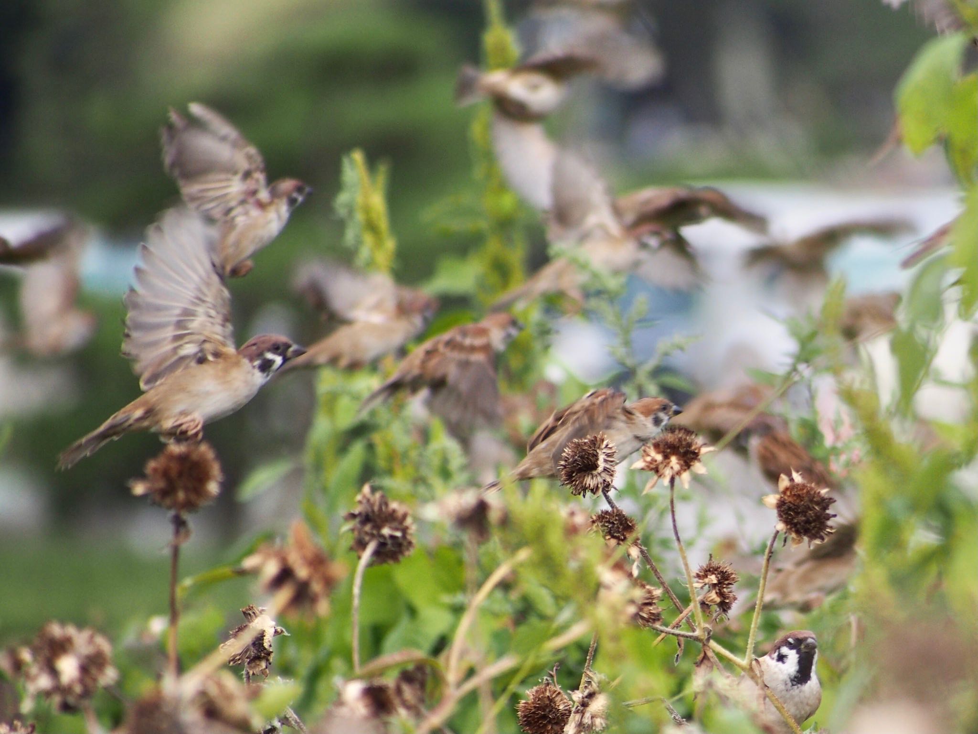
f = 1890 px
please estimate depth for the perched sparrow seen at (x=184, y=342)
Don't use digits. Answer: One hundred nine centimetres
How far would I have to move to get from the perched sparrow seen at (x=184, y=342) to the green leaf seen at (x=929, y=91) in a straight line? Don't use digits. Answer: Forty-five centimetres
